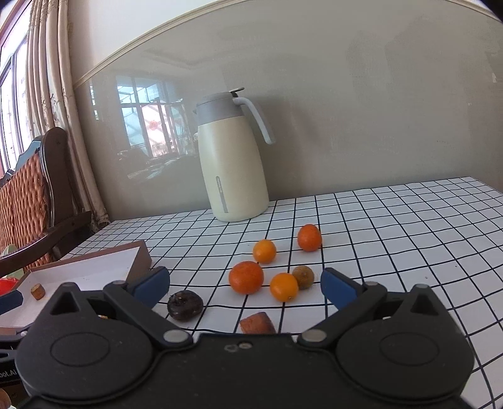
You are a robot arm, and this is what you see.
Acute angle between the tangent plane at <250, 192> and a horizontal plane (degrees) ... 88°
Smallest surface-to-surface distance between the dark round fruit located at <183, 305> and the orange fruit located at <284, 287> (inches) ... 3.1 inches
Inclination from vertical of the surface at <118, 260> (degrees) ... 8°
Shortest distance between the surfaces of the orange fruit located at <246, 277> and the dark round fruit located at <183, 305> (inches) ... 1.5 inches
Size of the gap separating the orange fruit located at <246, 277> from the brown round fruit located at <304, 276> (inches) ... 1.4 inches
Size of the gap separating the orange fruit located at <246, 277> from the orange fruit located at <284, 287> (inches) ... 0.7 inches
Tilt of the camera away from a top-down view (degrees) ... 71°
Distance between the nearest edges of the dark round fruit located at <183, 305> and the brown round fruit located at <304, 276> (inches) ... 4.2 inches
